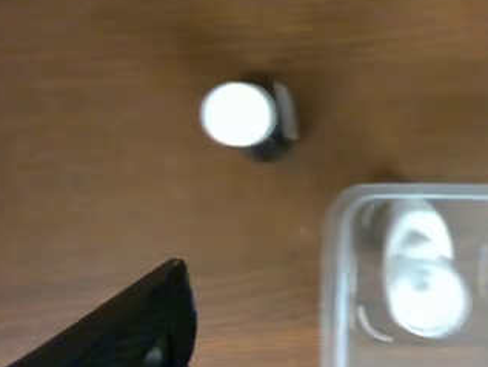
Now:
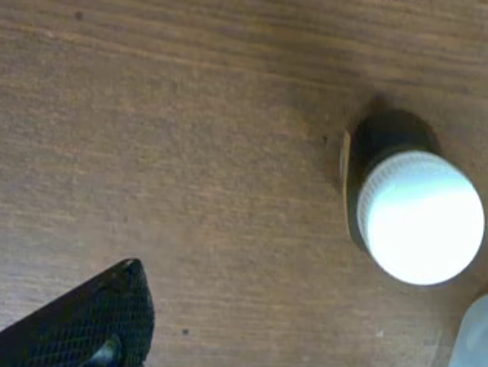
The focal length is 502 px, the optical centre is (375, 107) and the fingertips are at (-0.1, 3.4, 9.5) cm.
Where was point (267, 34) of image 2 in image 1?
[177, 52]
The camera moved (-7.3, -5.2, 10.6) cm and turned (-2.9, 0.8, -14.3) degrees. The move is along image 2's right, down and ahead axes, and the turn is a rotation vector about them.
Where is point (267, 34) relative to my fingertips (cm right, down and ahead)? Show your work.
Same point in image 1: (177, 52)
Lens distortion: small
Without the rotation = (177, 52) rotated by (2.9, -0.8, 14.3) degrees = (190, -23)
Disparity in x = 190 - 267 = -77 px
Pixels from centre = 190 - 375 = -185 px
Depth = (focal length × move right - pixels from centre × move ahead) / disparity = (502 × (-7.3) - (-185) × 10.6) / (-77) = (-3664.6 - (-1961)) / (-77) = -1703.6 / (-77) = 22.1 cm
Right of the camera = (x - centre x) × depth / focal length = (267 - 375) × 22.1 / 502 = -4.8 cm
Down from the camera = (y - centre y) × depth / focal length = (34 - 107) × 22.1 / 502 = -3.2 cm
Offset = (right, down, depth) - fingertips = (-4.8, -3.2, 22.1) - (-0.1, 3.4, 9.5) = (-4.7, -6.6, 12.6) cm
If I closed now, would that point be between the fingertips? no
